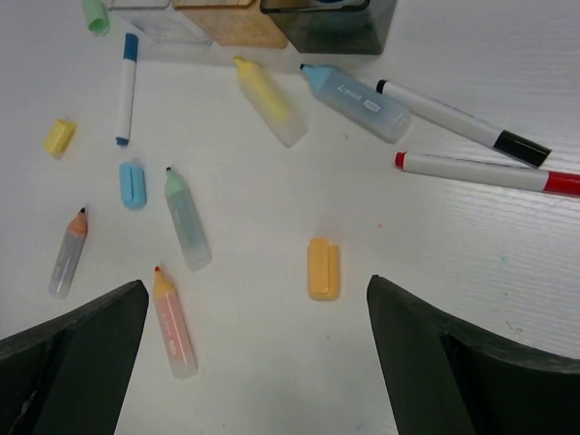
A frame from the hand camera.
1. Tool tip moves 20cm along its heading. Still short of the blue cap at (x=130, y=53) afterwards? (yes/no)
yes
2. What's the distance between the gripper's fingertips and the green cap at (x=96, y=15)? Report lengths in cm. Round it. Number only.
43
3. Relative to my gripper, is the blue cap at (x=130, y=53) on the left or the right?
left
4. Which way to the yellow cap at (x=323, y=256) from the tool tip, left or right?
right
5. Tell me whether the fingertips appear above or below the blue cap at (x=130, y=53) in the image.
below
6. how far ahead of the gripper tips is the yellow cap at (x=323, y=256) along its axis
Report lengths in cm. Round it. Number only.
9
